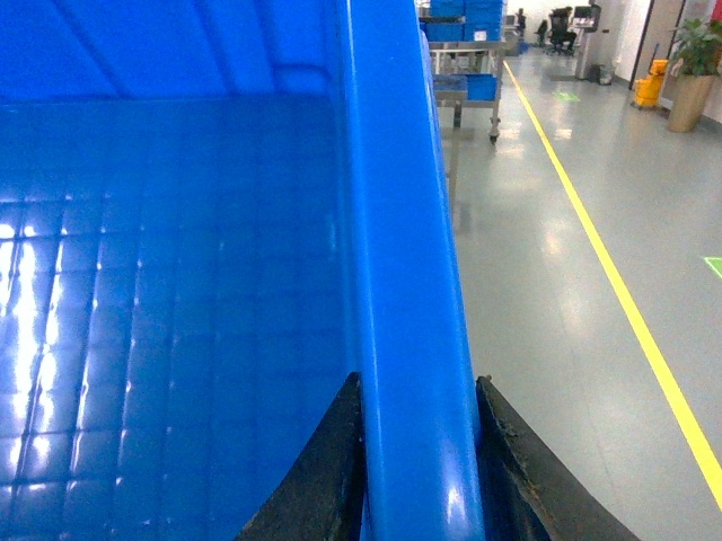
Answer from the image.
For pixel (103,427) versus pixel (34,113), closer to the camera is pixel (103,427).
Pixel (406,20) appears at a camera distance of 3.8 inches.
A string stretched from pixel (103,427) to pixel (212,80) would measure 7.7 inches.
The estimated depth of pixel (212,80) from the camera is 10.3 inches.
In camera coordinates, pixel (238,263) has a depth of 9.0 inches.
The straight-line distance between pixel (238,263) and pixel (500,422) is 7.0 inches.
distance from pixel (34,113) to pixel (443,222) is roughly 11.7 inches
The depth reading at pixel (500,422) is 3.0 inches.
